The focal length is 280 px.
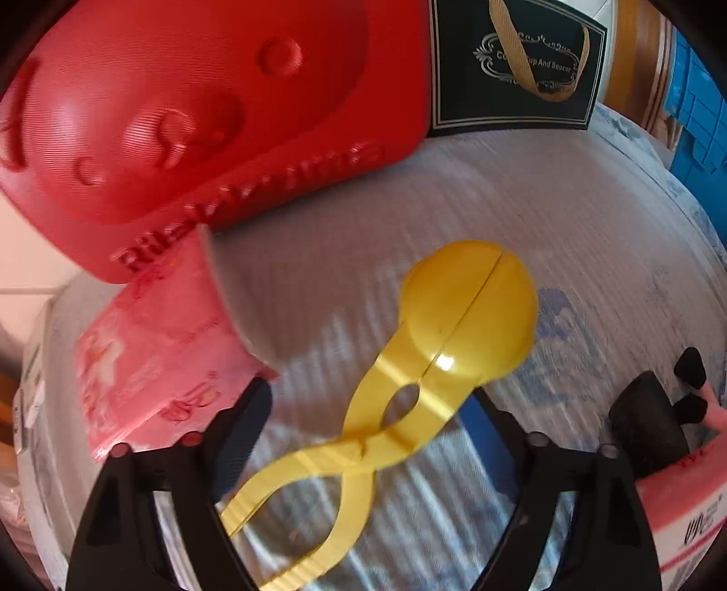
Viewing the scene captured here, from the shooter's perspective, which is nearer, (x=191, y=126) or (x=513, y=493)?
(x=513, y=493)

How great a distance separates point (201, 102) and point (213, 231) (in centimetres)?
9.7

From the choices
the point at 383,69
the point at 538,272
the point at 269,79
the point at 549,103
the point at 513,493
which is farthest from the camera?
the point at 549,103

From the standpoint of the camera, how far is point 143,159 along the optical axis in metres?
0.085

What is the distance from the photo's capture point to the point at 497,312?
0.084 metres

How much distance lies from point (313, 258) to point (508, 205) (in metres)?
0.139

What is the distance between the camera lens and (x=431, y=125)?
20.8 centimetres

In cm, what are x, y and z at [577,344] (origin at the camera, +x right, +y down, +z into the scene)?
(11.7, 2.0, 11.8)

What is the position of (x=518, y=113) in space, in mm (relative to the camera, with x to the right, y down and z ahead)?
(161, -199, 203)

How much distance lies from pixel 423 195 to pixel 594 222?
141 mm

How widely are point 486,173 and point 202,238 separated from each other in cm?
20.2

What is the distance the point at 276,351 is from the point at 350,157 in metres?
0.122

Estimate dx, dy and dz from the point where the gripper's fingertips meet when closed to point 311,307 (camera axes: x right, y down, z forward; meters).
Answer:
(-0.027, -0.035, 0.019)

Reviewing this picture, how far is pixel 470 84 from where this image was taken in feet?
0.566

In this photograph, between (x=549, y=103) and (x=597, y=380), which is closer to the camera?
(x=597, y=380)

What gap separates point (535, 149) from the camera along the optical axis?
20.4cm

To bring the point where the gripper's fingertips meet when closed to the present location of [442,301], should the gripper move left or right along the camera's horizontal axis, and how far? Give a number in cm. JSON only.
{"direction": "right", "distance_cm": 2.7}

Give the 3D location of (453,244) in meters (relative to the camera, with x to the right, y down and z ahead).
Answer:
(0.034, -0.023, 0.099)

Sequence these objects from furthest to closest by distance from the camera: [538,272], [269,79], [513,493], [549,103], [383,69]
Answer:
1. [549,103]
2. [538,272]
3. [383,69]
4. [269,79]
5. [513,493]

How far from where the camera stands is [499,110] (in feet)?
0.654

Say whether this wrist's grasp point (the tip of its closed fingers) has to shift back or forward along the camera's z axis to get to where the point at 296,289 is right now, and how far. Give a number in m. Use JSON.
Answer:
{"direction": "forward", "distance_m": 0.026}

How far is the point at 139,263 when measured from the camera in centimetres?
14.6

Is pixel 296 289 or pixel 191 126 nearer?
pixel 191 126

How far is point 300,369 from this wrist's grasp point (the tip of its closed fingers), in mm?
31

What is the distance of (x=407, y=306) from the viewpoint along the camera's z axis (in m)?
0.097

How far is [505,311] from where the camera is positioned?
84 mm

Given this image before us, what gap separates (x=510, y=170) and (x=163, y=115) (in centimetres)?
23.8
